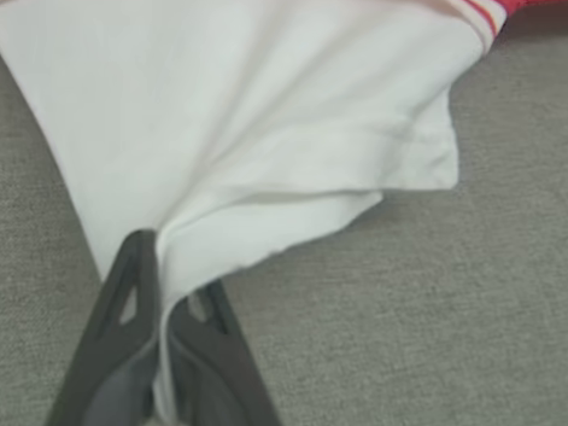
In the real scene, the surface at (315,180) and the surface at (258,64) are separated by 3.5 cm, point to point.
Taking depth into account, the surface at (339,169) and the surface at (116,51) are 6.3 cm apart.
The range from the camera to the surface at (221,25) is 15.0 cm.
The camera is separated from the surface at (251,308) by 16.4 cm.
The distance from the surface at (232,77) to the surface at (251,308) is 6.2 cm.
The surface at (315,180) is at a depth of 13.1 cm.
